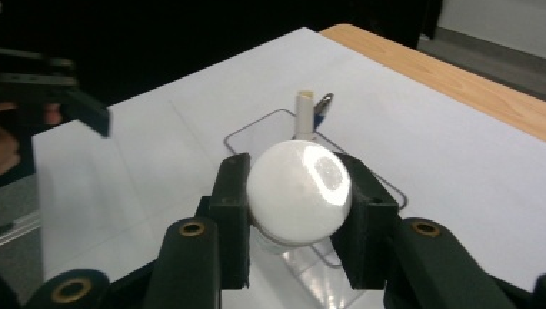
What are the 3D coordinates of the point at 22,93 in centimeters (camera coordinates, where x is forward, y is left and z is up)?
(21.3, 17.8, 4.3)

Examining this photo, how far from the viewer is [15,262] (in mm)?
1044

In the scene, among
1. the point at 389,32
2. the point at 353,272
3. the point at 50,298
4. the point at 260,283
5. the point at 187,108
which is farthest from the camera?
the point at 389,32

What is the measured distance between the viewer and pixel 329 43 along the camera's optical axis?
0.54m

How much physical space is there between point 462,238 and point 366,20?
1234 mm

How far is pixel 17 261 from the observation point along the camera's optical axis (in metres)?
1.05

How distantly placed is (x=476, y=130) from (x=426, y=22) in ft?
4.92

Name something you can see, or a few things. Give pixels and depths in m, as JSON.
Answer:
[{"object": "holder", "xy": [245, 133], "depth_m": 0.250}]

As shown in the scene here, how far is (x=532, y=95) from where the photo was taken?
4.428ft

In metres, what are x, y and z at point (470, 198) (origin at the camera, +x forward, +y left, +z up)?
(0.298, -0.187, -0.041)

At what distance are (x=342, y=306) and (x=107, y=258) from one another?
22.3 cm

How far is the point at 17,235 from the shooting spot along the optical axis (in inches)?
44.33

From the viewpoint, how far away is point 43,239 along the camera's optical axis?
31.8cm

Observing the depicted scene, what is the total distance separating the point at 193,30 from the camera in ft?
2.85

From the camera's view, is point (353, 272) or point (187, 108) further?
point (187, 108)

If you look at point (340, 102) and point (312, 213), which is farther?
point (340, 102)

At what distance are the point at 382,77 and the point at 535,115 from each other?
0.19 metres

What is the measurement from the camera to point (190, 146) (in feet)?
1.30
